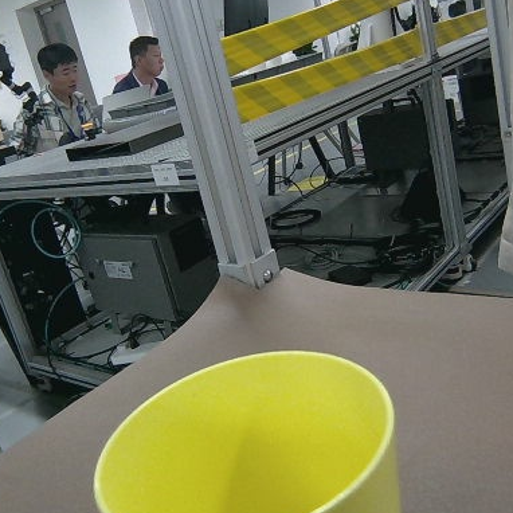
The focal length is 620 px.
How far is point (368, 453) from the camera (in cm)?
16.9
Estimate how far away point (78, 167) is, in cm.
163.5
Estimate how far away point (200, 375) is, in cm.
19.2
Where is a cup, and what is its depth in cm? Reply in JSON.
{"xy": [266, 449], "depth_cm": 19.0}
